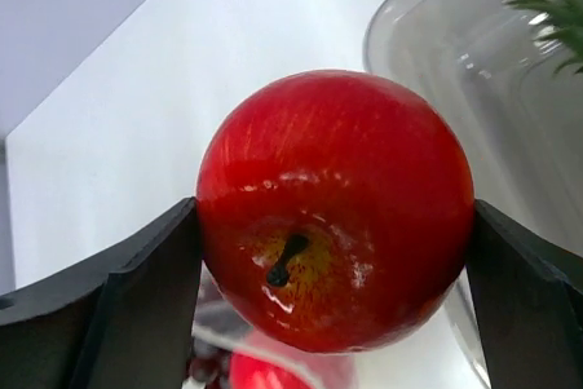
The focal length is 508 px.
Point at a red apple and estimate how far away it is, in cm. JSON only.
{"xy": [336, 207], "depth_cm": 11.0}
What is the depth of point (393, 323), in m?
0.118
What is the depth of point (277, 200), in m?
0.112
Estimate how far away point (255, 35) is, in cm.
55.9
